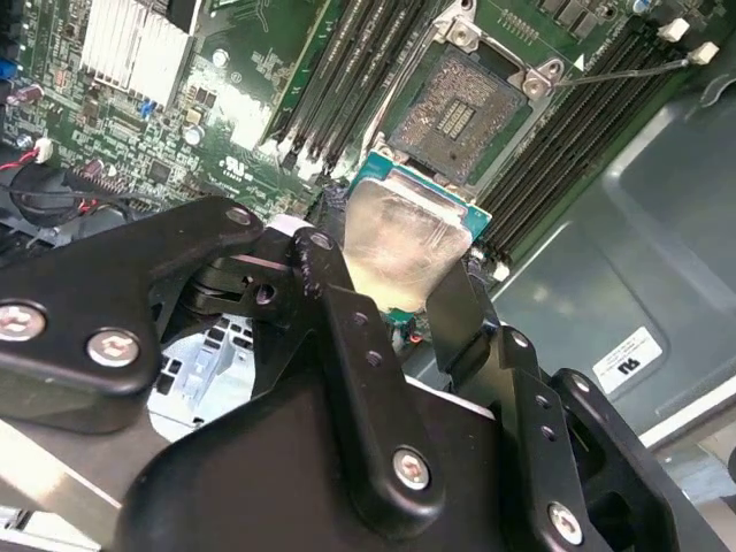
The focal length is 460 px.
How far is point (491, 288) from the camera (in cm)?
31.1
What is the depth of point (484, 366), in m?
0.113
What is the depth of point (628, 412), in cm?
18.1
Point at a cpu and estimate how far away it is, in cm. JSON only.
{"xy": [405, 239], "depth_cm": 14.5}
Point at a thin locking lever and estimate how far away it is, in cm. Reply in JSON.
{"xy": [638, 73], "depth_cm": 22.6}
